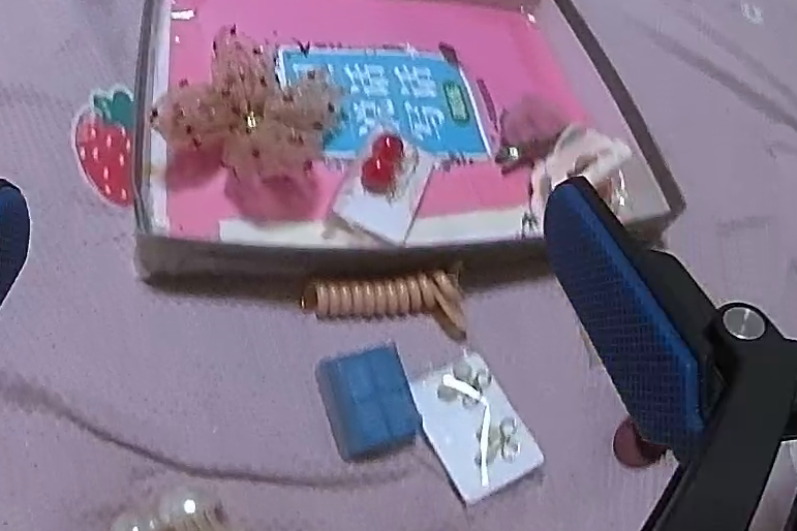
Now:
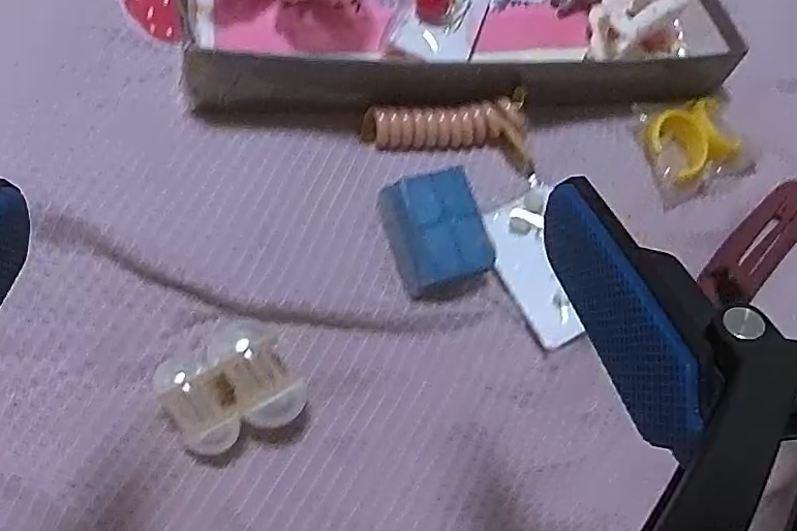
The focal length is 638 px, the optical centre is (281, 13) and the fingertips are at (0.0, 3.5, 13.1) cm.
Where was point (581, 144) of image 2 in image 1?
[514, 305]
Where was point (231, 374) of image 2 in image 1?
[179, 529]
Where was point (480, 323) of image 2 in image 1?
[406, 479]
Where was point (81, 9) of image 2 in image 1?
[38, 165]
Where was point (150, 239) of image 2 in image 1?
[106, 401]
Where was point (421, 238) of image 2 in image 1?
[353, 409]
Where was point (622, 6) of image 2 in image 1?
[565, 168]
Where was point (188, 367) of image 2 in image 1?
[141, 521]
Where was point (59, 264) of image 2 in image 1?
[23, 422]
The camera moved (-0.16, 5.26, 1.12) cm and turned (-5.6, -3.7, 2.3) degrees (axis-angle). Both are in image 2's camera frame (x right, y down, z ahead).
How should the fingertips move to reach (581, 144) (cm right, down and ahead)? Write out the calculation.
In image 1: (514, 305)
Lens distortion: too large to triangulate
Depth ≈ 27.3 cm
Right of the camera ≈ 14.2 cm
Down from the camera ≈ 6.2 cm
From the fingertips = (right, down, depth) − fingertips = (14.2, 6.2, 27.3) − (0.0, 3.5, 13.1) = (14.2, 2.7, 14.2) cm
Would the fingertips close on that exact spot? no
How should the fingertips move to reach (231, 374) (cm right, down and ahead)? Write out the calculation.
In image 1: (179, 529)
Lens distortion: too large to triangulate
Depth ≈ 17.1 cm
Right of the camera ≈ -1.5 cm
Down from the camera ≈ 11.0 cm
From the fingertips = (right, down, depth) − fingertips = (-1.5, 11.0, 17.1) − (0.0, 3.5, 13.1) = (-1.5, 7.5, 4.0) cm
Would the fingertips close on that exact spot? no
